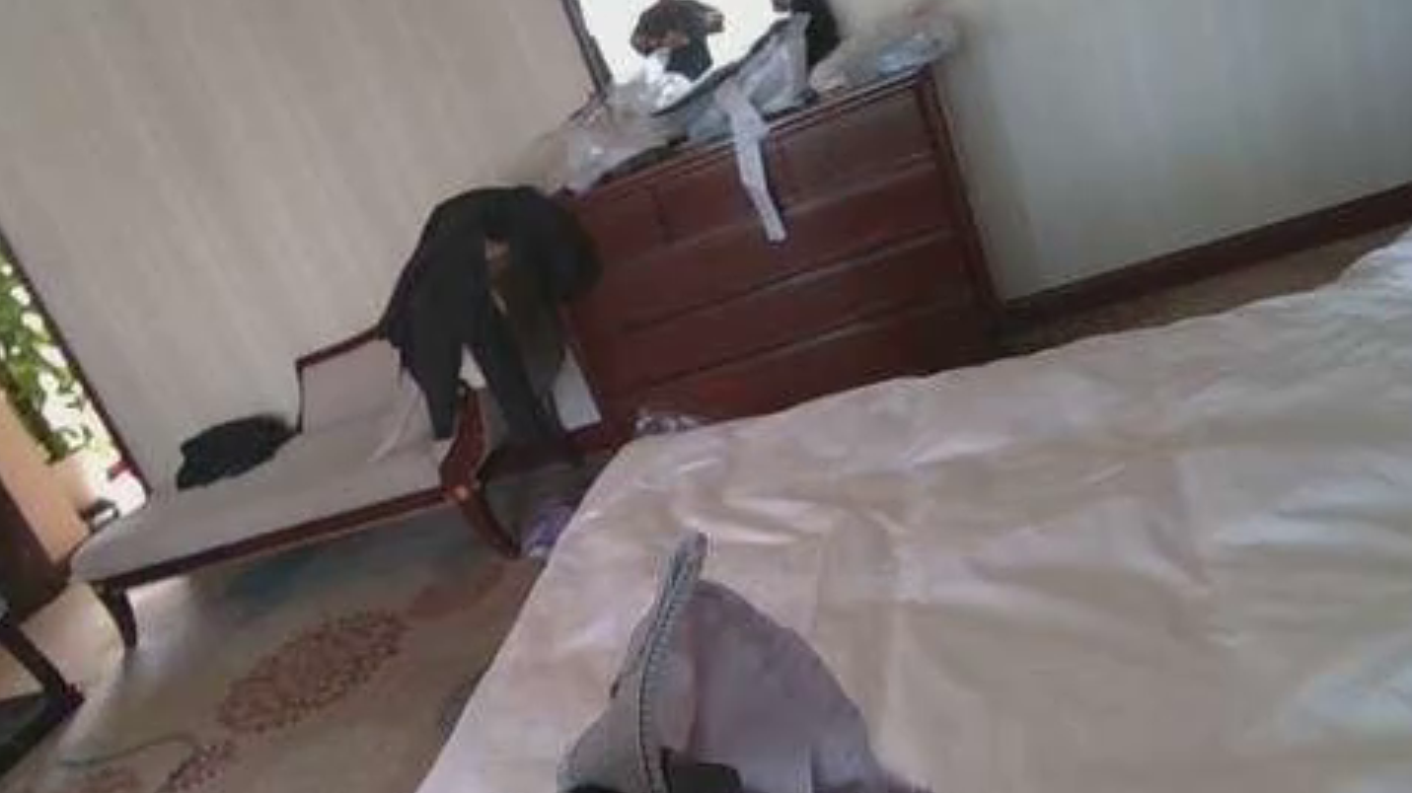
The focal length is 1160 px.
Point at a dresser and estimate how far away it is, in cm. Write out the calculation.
Location: (717, 324)
Edges: (570, 318), (970, 211)
Size in the image = √((970 - 570)² + (318 - 211)²) = 414 px
Real size ≈ 113.1 cm
Distance from the camera = focal length · real size / size in the image = 1160 · 113.1 / 414 = 316.9 cm
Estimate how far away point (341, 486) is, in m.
3.524
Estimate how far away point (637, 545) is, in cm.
154.5
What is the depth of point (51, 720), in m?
3.669
